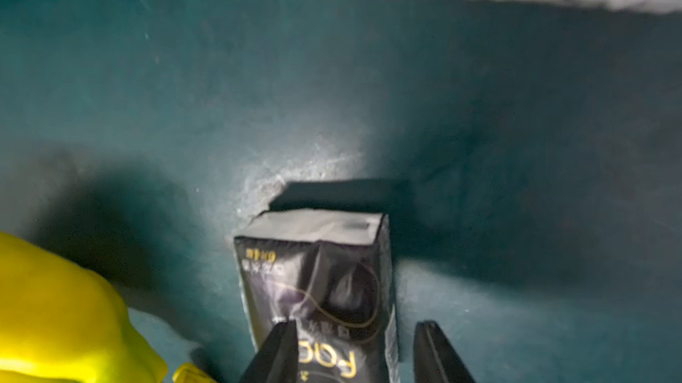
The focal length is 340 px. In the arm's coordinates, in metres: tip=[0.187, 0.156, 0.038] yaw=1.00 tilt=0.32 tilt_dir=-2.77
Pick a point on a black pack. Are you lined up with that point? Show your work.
Black pack: at (311, 257)
Where the gripper would land: (345, 340)
Error right in the image ≈ -0.010 m
Error up in the image ≈ 0.022 m
Image right, in the arm's axes = (cos(yaw), sin(yaw)) = (cos(1.00), sin(1.00)) = (0.540, 0.841)
Image up, in the arm's axes = (-sin(yaw), cos(yaw)) = (-0.841, 0.540)
Move = error right · image right + error up · image up = -0.010 · (0.540, 0.841) + 0.022 · (-0.841, 0.540) = (-0.024, 0.003) m
Target = tip + move = (0.187, 0.156) + (-0.024, 0.003) = (0.163, 0.159) m
Length of the move = √((-0.024)² + 0.003²) = 0.024 m
Lined up (within 0.02 m)? 0.024 ≥ 0.02, so no
